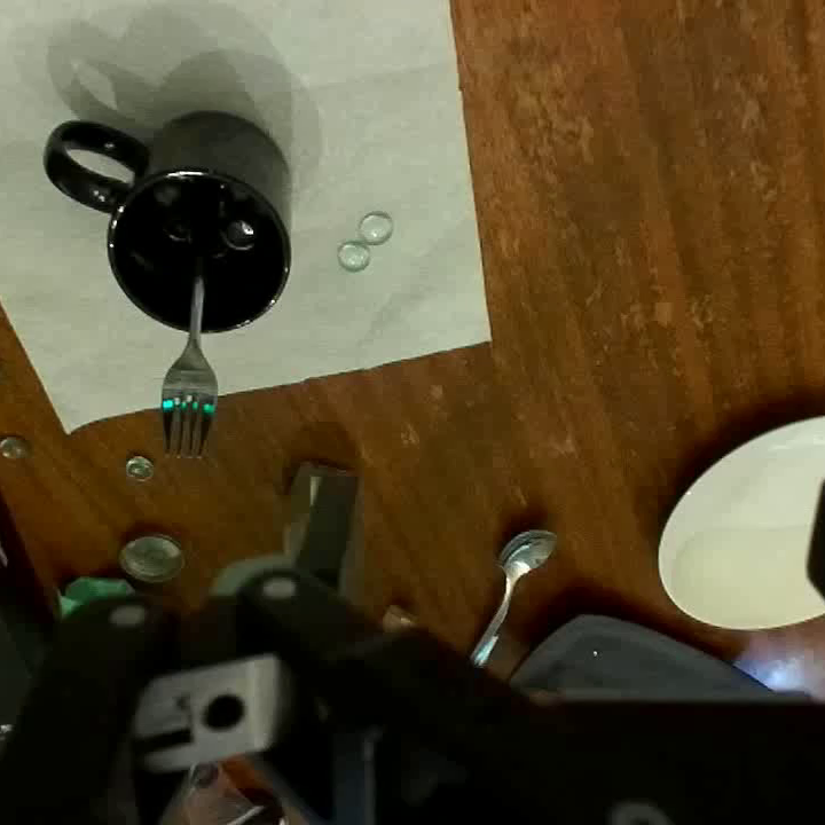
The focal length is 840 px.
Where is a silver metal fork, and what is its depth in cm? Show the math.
Pixel: (190, 384)
Edge pixels: (184, 455), (199, 267)
Span in pixels = sqrt((199 - 184)^2 + (455 - 267)^2) = 189 px
Physical span: about 9.4 cm
Depth = focal length * physical span / span in pixels = 840 * 9.4 / 189 = 41.8 cm
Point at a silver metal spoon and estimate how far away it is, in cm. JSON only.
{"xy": [526, 555], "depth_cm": 63.4}
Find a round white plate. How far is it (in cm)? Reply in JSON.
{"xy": [735, 550], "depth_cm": 67.5}
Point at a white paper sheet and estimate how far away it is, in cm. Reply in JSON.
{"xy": [397, 115], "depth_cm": 45.6}
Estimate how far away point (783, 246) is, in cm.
53.3
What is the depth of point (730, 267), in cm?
53.7
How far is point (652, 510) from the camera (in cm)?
65.2
